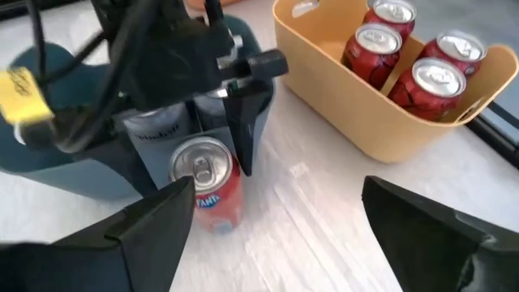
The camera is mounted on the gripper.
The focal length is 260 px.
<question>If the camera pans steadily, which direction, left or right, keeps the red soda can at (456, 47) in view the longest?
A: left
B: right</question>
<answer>B</answer>
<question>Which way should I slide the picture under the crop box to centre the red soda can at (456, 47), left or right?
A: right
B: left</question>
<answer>B</answer>
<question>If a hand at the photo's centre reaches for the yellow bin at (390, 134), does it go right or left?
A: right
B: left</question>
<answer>A</answer>
